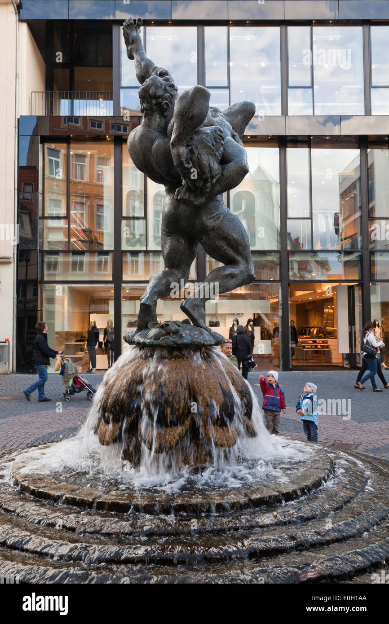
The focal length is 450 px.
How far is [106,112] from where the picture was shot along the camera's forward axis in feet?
52.7

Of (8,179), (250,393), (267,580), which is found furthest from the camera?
(8,179)

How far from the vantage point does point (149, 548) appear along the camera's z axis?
2.10 metres

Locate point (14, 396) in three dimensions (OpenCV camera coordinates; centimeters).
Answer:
(-406, 190, 1026)

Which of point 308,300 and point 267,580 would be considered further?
point 308,300

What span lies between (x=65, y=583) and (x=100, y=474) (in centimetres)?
123

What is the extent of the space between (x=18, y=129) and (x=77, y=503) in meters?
15.4

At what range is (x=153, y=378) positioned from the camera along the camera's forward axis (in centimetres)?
322

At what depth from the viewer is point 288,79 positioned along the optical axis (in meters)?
15.5

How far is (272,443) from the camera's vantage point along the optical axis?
153 inches

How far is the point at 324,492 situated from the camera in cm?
277

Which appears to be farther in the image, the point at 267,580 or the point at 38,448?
the point at 38,448

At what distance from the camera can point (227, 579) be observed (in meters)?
1.89

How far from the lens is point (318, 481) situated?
2.86 metres

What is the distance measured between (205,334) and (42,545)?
1.82m

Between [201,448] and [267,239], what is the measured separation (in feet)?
43.1

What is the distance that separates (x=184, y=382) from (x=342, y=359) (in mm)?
14517

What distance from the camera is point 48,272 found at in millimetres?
15180

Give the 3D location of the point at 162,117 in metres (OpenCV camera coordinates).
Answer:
(-0.25, -1.51, 3.52)

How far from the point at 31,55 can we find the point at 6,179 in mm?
4729

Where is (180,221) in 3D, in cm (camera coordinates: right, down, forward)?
(-11, -75, 375)

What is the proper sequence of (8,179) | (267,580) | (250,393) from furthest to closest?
(8,179), (250,393), (267,580)

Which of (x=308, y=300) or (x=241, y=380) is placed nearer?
(x=241, y=380)
